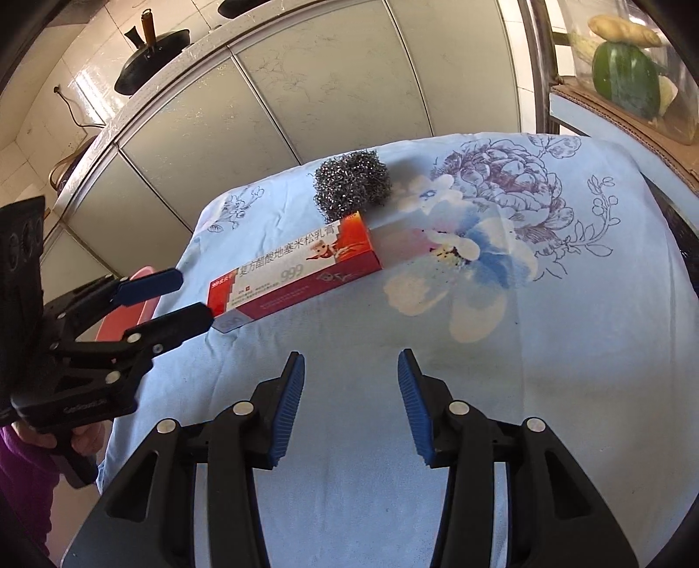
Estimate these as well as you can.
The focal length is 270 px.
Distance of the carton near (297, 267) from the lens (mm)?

Its depth is about 174 millimeters.

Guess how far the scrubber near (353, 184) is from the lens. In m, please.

Its depth is about 0.189 meters.

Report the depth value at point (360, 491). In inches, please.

I'd say 4.2 inches.

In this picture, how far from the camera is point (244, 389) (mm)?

166 millimeters or so.

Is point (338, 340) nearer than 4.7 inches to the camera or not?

no

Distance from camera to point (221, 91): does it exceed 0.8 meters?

no

